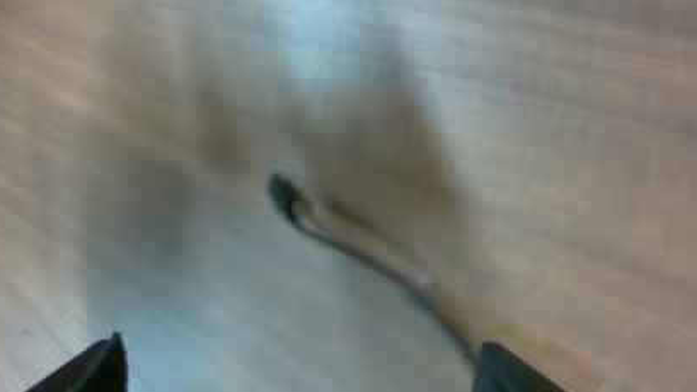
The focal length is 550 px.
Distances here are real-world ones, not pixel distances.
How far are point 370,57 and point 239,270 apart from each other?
144 mm

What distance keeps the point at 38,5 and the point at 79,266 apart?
0.235 metres

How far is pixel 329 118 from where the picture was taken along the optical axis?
30.8cm

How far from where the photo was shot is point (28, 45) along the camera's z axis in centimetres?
44.4

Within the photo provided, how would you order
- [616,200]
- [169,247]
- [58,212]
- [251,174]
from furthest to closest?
1. [58,212]
2. [169,247]
3. [251,174]
4. [616,200]

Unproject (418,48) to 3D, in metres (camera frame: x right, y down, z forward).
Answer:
(0.036, -0.077, 0.290)

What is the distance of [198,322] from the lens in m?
0.333

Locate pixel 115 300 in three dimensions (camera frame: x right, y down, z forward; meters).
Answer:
(-0.158, 0.071, 0.365)

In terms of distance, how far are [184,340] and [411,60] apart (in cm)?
21.2

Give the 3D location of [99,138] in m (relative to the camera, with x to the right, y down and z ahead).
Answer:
(-0.183, -0.042, 0.390)

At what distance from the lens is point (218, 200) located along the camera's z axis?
1.102 ft

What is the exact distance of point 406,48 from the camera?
294 mm

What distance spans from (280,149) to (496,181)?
0.123 metres

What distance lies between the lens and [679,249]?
0.765 feet

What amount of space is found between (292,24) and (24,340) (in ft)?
1.010

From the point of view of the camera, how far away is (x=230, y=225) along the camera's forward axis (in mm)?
330

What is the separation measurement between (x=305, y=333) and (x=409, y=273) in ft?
0.220

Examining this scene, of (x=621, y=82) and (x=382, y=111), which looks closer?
(x=621, y=82)

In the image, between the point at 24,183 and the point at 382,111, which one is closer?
the point at 382,111

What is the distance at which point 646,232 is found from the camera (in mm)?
239

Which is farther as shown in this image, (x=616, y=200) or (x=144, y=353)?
(x=144, y=353)

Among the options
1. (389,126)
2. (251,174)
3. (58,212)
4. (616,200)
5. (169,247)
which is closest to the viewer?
(616,200)

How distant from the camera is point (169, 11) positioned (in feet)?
1.226
